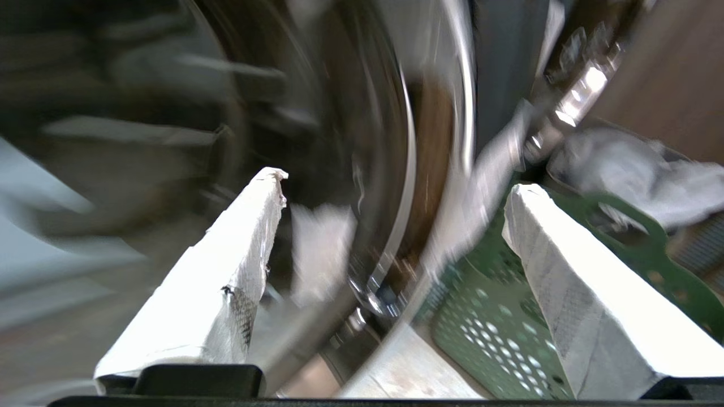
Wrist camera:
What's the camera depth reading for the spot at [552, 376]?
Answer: 51.8 cm
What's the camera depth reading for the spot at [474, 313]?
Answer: 57.6 cm
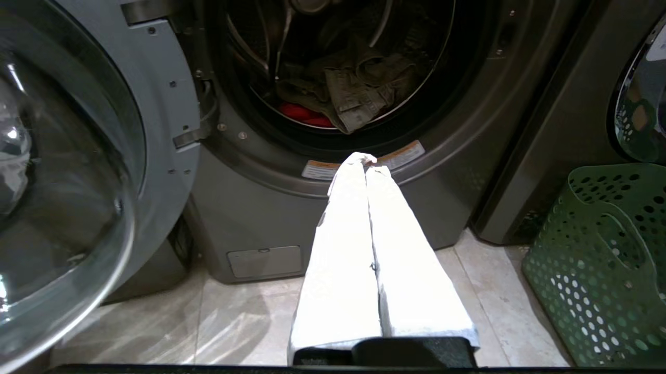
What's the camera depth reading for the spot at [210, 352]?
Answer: 73.3 cm
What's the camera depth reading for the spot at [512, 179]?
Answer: 76.5 cm
